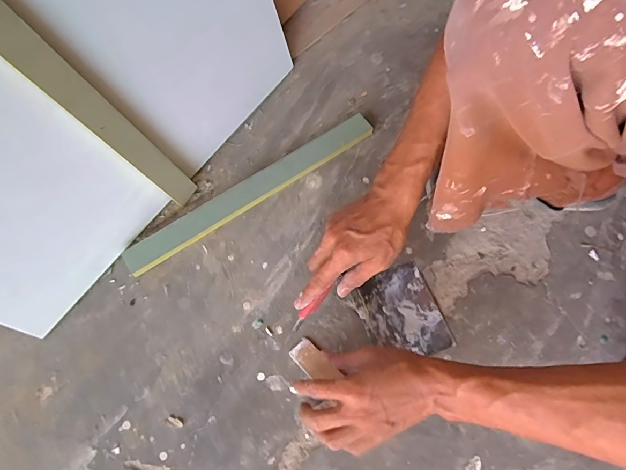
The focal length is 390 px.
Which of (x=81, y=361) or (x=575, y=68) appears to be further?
(x=81, y=361)

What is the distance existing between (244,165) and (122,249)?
0.690 ft

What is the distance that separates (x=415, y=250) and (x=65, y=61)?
0.460m

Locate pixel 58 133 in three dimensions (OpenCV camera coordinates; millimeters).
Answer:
(-267, -106, 394)

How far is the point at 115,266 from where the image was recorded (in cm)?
52.2

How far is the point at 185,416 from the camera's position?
45.9cm

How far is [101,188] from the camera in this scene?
18.32 inches

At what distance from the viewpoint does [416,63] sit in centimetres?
66.7

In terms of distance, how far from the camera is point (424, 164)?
416 millimetres

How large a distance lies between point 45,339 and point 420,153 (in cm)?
51.5

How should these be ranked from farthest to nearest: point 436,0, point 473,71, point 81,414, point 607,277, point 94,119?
1. point 436,0
2. point 607,277
3. point 81,414
4. point 94,119
5. point 473,71

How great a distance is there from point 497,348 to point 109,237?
0.522 metres

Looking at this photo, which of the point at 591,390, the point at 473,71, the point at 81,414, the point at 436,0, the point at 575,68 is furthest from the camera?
the point at 436,0

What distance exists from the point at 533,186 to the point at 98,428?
584mm

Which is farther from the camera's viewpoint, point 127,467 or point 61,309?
point 61,309

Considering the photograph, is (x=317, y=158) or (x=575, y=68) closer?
(x=575, y=68)

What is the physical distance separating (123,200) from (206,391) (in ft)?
0.870

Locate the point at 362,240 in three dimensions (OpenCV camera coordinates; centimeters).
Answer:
(5.2, 0.6, 42.0)

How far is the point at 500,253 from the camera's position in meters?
0.552

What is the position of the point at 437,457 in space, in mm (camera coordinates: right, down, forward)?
(143, 258, 456)

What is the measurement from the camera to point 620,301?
1.730 ft

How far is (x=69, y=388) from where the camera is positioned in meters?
0.464

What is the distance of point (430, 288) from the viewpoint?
527 mm
